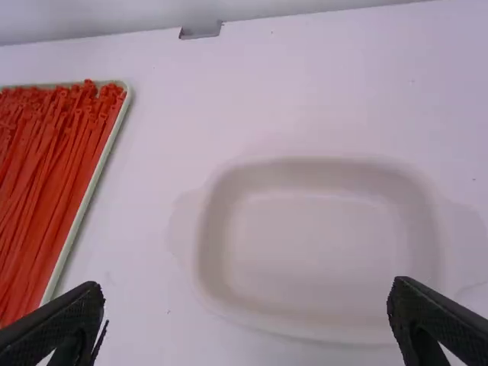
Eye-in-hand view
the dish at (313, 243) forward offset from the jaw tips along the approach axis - 15 centimetres
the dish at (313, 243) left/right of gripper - right
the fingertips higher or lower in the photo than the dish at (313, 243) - lower
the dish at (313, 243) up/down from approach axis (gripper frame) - down: 9 centimetres
